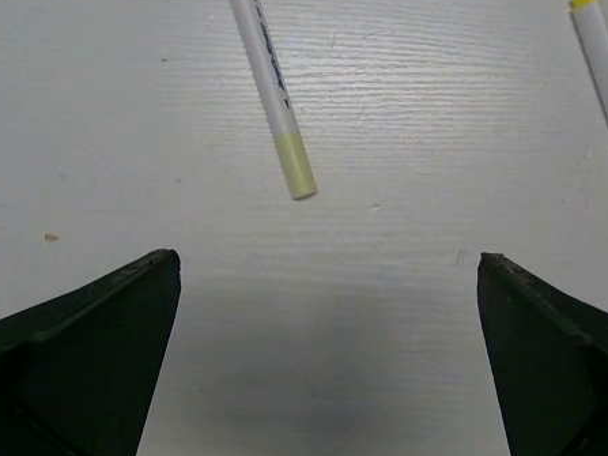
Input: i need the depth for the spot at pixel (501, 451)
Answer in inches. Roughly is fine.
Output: 10
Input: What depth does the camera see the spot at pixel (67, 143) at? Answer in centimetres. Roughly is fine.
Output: 26
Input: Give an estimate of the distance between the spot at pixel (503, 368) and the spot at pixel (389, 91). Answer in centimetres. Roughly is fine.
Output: 17
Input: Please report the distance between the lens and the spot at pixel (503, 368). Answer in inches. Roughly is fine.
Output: 5
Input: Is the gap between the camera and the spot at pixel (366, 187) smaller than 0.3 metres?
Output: yep
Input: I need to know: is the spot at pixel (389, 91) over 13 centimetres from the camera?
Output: yep
